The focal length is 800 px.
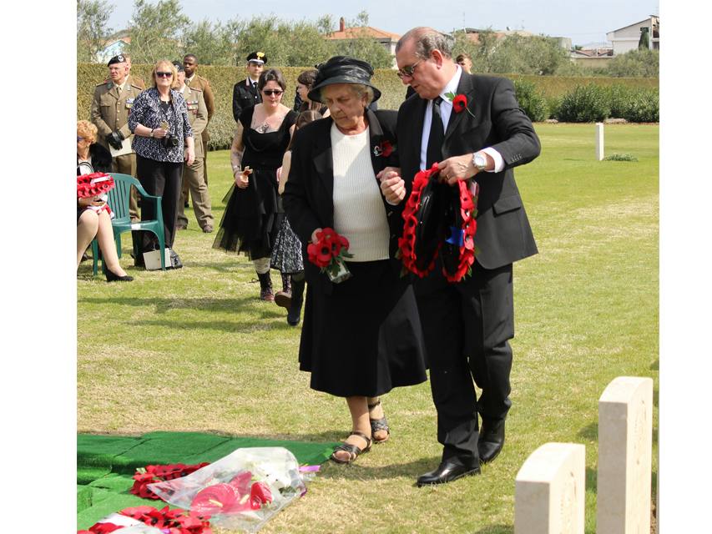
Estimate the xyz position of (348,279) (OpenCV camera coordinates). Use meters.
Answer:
(-0.04, 0.07, 4.16)

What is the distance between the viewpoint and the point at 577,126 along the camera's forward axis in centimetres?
4453

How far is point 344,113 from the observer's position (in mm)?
4031

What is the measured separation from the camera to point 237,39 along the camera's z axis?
49.9 metres

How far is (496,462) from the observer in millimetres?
4135

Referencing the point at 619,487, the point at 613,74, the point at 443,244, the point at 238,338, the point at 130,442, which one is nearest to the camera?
the point at 619,487

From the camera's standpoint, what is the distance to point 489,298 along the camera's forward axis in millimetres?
3766

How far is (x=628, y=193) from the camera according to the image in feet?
54.5

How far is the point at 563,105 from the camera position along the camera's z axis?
48186mm

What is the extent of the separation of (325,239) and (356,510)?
1298 mm

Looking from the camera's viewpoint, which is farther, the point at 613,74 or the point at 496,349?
the point at 613,74

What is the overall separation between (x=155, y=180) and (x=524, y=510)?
29.2ft

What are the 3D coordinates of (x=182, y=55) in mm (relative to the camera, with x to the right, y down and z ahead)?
(-9788, -11930, 45088)

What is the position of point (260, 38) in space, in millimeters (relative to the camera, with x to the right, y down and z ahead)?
(-5852, -14040, 49172)

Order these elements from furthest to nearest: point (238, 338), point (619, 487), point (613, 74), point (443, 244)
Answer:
point (613, 74)
point (238, 338)
point (443, 244)
point (619, 487)

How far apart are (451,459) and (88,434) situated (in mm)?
2152

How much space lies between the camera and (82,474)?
4039 mm

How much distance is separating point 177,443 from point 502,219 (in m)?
2.20

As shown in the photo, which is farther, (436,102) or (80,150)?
(80,150)

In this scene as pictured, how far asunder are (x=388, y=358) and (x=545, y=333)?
2.95m

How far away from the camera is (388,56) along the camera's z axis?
5937cm

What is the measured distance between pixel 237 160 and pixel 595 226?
7.01 metres

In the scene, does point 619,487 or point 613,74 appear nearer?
point 619,487
